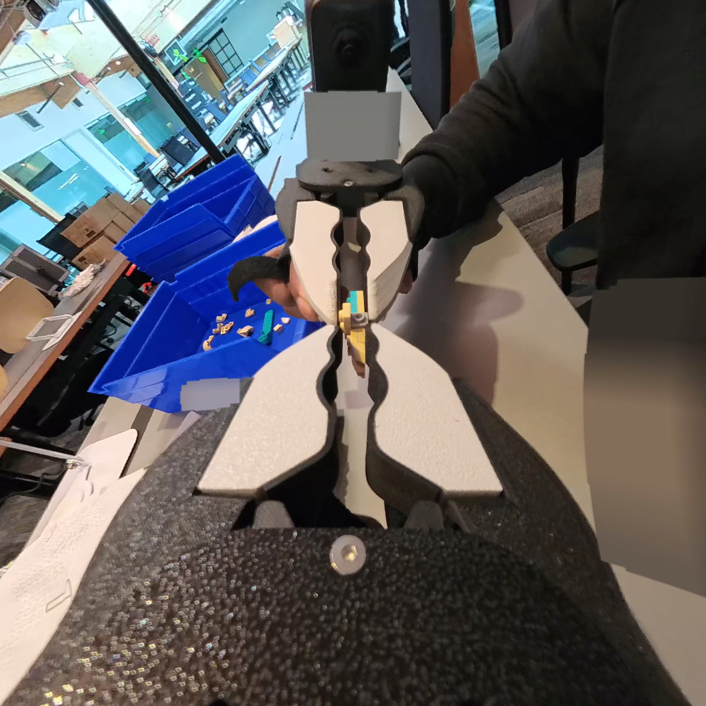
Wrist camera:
What's nearer the camera in this picture, pixel (245, 334) or pixel (493, 91)? -> Pixel (493, 91).
which is nearer, pixel (463, 1) or pixel (278, 451) -> Pixel (278, 451).
what depth is pixel (130, 467) at -> About 16.6in.
Tell me how far into the scene pixel (250, 439) sits, measured from the camera. -> About 2.9in.
